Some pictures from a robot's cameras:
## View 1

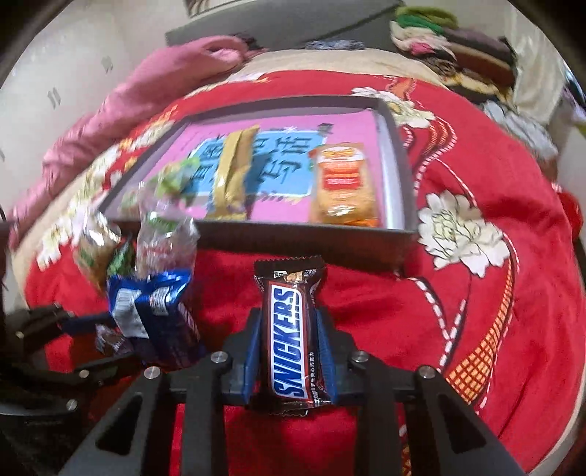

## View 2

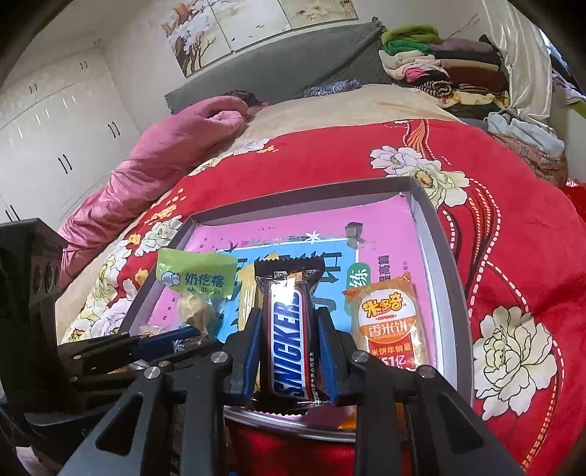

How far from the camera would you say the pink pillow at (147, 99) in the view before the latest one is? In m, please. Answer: 0.507 m
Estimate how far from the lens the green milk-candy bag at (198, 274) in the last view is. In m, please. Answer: 0.191 m
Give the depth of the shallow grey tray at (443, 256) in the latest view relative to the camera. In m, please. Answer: 0.139 m
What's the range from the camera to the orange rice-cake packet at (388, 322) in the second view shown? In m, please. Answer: 0.118 m
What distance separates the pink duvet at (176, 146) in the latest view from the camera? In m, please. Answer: 0.627 m
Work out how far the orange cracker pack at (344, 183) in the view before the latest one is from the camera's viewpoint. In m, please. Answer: 0.136 m
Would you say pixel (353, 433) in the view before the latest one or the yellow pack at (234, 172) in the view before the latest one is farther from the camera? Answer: The yellow pack at (234, 172) in the view before the latest one
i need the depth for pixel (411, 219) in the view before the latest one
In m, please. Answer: 0.110 m
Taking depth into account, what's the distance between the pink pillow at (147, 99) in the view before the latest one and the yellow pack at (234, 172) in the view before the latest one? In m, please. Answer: 0.733 m
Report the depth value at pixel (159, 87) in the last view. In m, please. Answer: 1.662 m
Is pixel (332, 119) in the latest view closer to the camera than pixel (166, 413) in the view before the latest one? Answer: No
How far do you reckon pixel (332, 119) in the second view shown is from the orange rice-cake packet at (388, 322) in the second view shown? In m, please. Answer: 0.684 m
